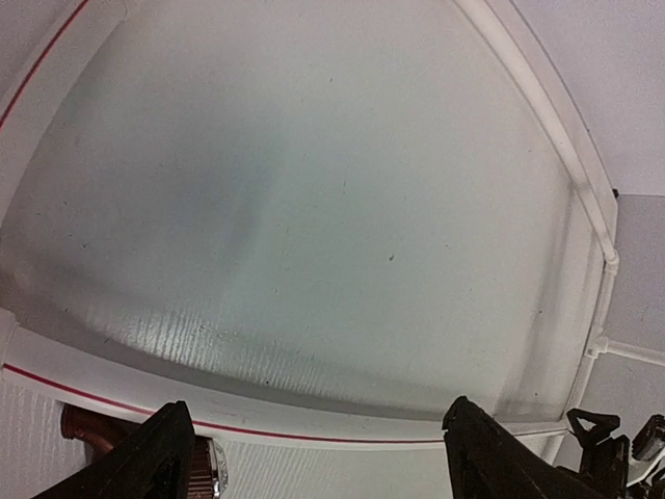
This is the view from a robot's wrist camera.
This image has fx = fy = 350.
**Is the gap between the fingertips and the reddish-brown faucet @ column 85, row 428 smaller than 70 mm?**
Nope

